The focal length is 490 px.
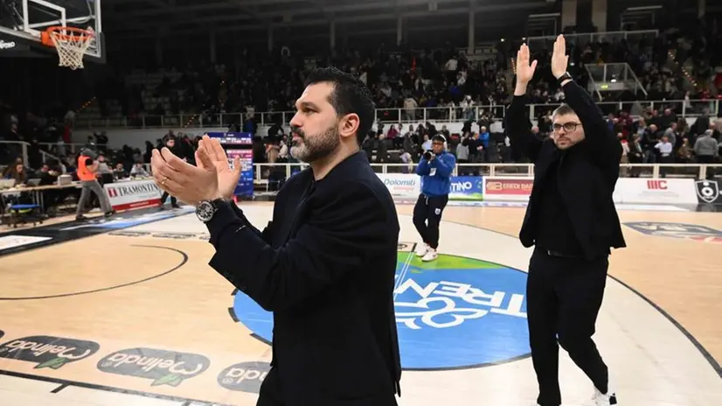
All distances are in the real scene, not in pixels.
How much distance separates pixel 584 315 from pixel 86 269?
21.7 feet

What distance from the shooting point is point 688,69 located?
21.0 metres

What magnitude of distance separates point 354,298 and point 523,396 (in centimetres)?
234

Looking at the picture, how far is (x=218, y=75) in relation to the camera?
2739 centimetres

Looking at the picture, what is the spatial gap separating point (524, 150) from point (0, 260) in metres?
8.01

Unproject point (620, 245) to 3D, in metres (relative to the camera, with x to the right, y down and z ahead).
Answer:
(1.50, 0.25, 2.86)

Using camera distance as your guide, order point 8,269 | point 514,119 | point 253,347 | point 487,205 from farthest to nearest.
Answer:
point 487,205 > point 8,269 > point 253,347 > point 514,119

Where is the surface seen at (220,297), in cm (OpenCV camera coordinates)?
(-160, 107, 563)

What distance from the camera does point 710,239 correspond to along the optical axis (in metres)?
8.90

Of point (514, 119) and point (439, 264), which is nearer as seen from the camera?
point (514, 119)

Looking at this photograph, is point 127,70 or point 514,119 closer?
point 514,119

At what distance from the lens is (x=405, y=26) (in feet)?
99.7

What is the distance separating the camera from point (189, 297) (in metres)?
5.63

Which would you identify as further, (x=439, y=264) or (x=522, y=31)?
(x=522, y=31)

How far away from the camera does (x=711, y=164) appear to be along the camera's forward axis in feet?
45.7

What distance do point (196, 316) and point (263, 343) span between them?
113cm

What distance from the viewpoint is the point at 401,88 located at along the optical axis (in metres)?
23.6

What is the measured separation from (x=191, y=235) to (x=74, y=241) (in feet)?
6.83

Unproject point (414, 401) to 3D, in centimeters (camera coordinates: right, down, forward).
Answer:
(35, 130, 324)

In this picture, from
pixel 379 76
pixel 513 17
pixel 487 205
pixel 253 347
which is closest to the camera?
pixel 253 347

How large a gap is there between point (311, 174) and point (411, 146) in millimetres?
16507

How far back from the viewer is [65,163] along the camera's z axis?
59.8ft

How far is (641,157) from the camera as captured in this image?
15.1m
